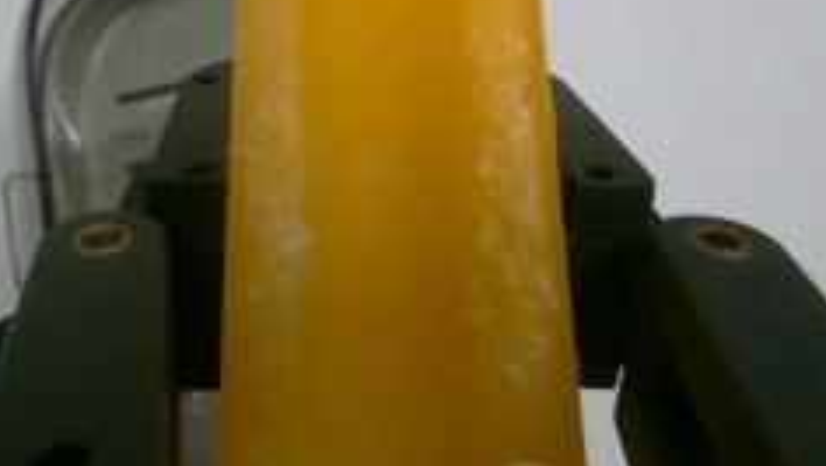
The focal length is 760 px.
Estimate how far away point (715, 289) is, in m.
0.07
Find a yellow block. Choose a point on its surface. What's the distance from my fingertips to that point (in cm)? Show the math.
Where the fingertips would meet: at (352, 107), depth ≈ 10.8 cm
Yellow block: at (397, 369), depth ≈ 7.1 cm
Forward = object depth - fingertip depth = 7.1 - 10.8 = -3.7 cm
Right of the fingertips ≈ 0.3 cm
Down from the fingertips ≈ 2.6 cm
Total distance = √(forward² + right² + down²) = √((-3.7)² + 0.3² + 2.6²) = 4.5 cm
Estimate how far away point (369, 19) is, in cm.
7.9
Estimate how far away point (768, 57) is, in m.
0.25
